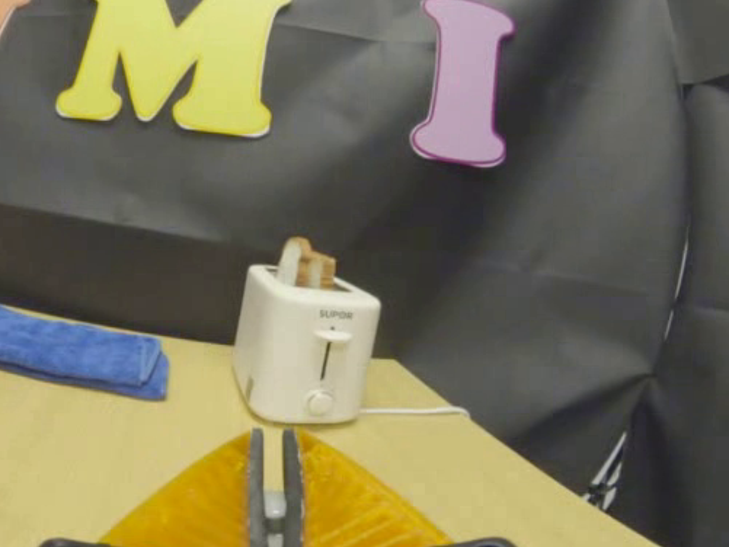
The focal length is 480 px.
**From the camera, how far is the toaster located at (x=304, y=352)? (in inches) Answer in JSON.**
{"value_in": 18.4}

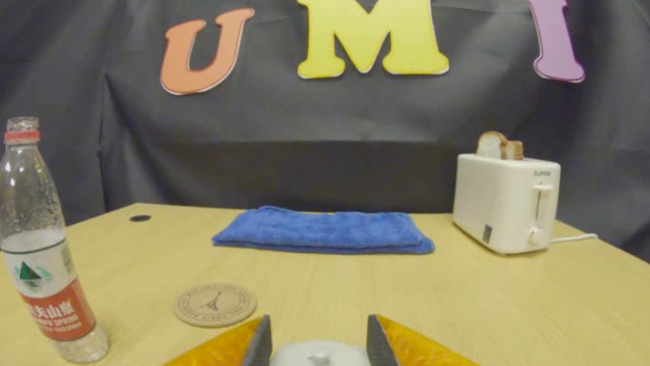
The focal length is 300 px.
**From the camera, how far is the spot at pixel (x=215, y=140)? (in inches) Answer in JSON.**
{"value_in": 27.6}

